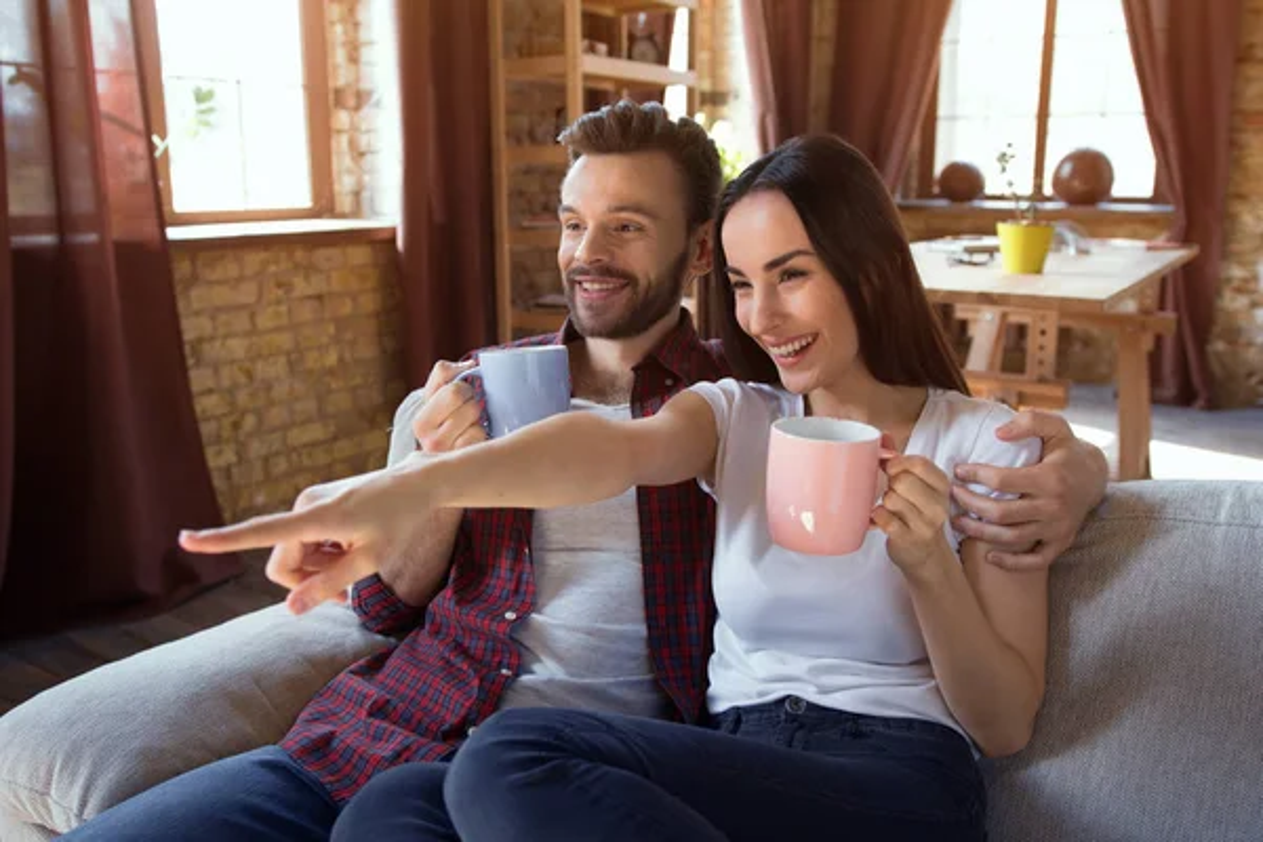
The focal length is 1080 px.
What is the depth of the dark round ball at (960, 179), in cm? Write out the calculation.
Edge pixels: (936, 182), (985, 182)
Physical span ≈ 26.2 cm
Span in the image = 985 - 936 = 49 px
Depth = focal length · physical span / span in the image = 1080 · 26.2 / 49 = 577.5 cm
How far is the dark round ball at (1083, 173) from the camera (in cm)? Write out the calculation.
Edge pixels: (1052, 177), (1113, 177)
Physical span ≈ 30.5 cm
Span in the image = 1113 - 1052 = 61 px
Depth = focal length · physical span / span in the image = 1080 · 30.5 / 61 = 540.0 cm
